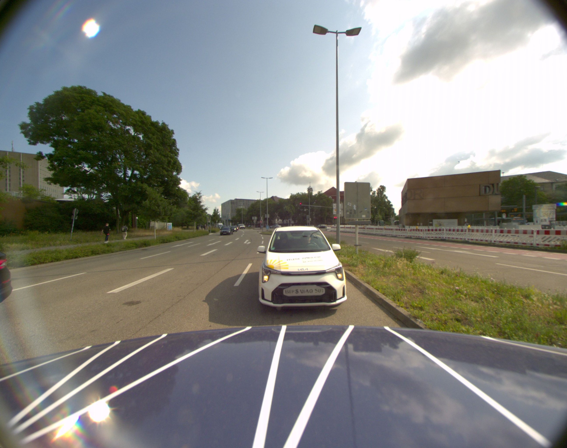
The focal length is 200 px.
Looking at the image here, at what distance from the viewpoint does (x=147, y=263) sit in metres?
9.64

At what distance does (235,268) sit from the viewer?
7891mm

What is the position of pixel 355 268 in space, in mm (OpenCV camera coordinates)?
(2292, 1377, 6446)

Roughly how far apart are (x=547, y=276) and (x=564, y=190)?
359 feet

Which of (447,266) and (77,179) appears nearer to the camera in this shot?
(447,266)

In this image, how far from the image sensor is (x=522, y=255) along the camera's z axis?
978cm

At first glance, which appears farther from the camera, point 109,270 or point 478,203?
point 478,203

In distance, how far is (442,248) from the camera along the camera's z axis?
12.8 metres

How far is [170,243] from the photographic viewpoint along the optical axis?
19708mm

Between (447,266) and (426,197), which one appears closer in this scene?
(447,266)

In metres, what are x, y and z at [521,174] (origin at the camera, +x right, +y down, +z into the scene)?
(92.57, -20.00, 77.84)

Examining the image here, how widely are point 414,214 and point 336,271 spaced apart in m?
31.1

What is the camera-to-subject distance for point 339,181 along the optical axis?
10897 mm

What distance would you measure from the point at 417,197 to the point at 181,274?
96.7ft

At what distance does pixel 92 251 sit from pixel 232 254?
8.00 meters

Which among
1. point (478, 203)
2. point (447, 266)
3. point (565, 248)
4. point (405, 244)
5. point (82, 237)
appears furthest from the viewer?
point (478, 203)

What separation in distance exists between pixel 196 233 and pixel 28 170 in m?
20.1

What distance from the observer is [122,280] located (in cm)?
669

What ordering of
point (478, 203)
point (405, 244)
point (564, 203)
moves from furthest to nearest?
point (564, 203), point (478, 203), point (405, 244)

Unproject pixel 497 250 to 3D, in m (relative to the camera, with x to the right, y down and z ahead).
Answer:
(12.16, 1.40, 11.39)

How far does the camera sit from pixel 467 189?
2428 cm

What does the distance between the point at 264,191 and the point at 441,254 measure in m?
59.1

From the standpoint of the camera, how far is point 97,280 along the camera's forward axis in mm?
6809
